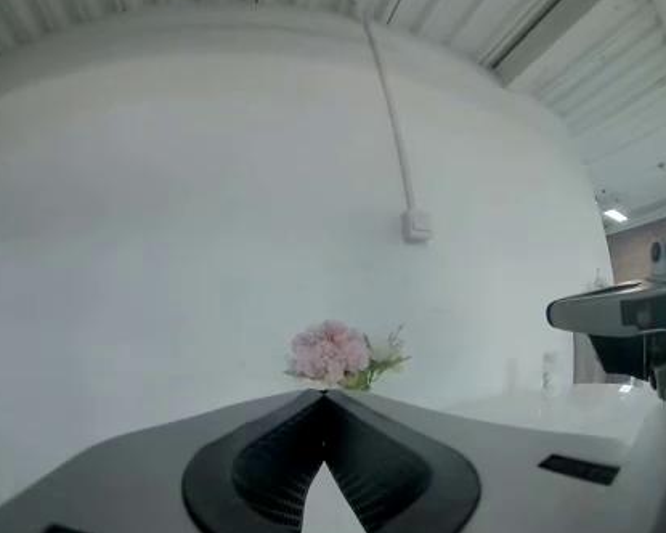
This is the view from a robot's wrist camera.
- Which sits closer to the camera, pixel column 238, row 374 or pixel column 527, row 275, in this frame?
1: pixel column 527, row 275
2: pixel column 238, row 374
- 2: pixel column 238, row 374
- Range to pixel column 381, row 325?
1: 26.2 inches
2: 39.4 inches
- 1: 26.2 inches
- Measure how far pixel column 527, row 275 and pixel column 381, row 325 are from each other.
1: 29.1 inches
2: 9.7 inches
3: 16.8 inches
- 1: 29.1 inches
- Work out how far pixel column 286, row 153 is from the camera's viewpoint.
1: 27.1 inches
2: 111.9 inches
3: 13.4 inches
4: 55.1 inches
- 1: 27.1 inches
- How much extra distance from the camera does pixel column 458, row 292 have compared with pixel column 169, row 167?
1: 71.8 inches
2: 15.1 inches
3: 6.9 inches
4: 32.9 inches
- 3: 6.9 inches
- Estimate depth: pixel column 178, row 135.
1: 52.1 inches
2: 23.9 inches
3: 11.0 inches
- 2: 23.9 inches
